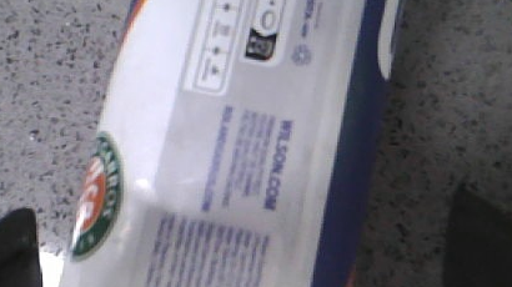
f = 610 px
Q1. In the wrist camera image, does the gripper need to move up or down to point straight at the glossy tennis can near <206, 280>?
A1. down

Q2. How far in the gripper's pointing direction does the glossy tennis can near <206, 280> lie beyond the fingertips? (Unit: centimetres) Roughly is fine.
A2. 1 centimeter

